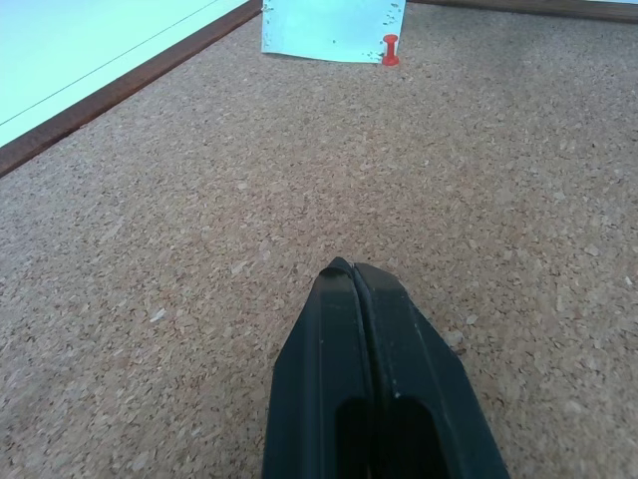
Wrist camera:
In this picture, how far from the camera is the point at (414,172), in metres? 0.135 m
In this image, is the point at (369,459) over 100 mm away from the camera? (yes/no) no
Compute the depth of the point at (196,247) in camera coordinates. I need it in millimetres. 122 mm
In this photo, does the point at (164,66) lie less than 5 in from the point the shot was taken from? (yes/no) no
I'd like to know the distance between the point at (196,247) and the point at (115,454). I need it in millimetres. 58 mm
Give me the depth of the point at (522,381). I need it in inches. 3.4 in
